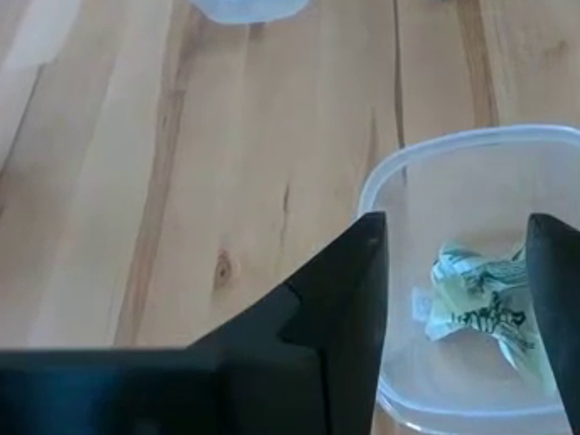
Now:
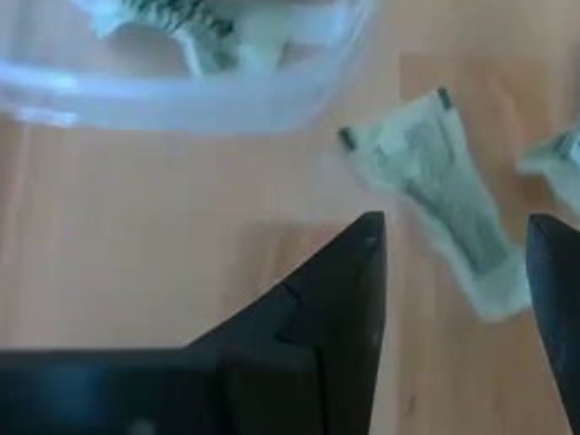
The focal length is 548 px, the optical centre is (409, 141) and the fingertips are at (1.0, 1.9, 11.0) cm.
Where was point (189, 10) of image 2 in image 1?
[495, 313]
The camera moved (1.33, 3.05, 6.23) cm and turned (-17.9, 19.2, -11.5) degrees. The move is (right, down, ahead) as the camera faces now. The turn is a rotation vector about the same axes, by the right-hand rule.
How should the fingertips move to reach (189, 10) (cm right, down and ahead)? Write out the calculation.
In image 1: (495, 313)
Lens distortion: small
Corrected for the turn = (495, 313) rotated by (17.9, -19.2, 11.5) degrees = (292, 132)
Shift in y = 132 - 10 = 122 px
Pixels from centre = 132 - 141 = -9 px
Depth = (focal length * move down - pixels from centre * move ahead) / shift = (548 * 3.05 - (-9) * 6.23) / 122 = (1671.4 - (-56.07)) / 122 = 1727.47 / 122 = 14.2 cm
Right of the camera = (x - centre x) * depth / focal length = (189 - 409) * 14.2 / 548 = -5.7 cm
Down from the camera = (y - centre y) * depth / focal length = (10 - 141) * 14.2 / 548 = -3.4 cm
Offset = (right, down, depth) - fingertips = (-5.7, -3.4, 14.2) - (1.0, 1.9, 11.0) = (-6.7, -5.3, 3.2) cm
Between the fingers? no
